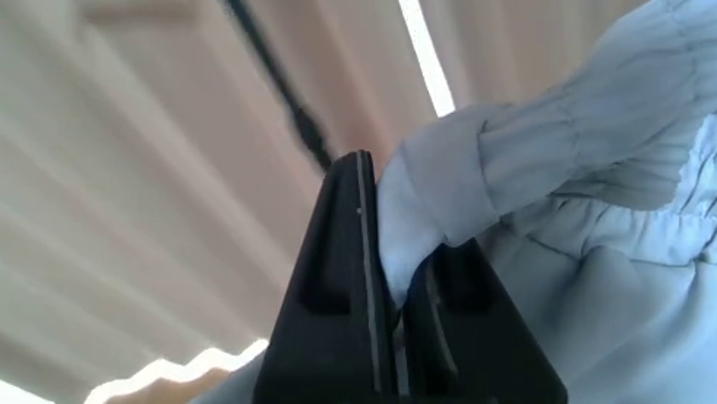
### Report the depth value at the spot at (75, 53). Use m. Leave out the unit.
0.594

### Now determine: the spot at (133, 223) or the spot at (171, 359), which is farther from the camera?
spot at (171, 359)

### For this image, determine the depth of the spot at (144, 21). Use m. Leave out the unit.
0.569

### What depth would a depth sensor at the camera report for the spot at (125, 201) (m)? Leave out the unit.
0.803

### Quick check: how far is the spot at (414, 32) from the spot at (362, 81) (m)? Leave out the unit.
0.096

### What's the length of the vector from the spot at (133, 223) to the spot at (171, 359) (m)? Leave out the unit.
0.594

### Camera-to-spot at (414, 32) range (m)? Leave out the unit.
0.612

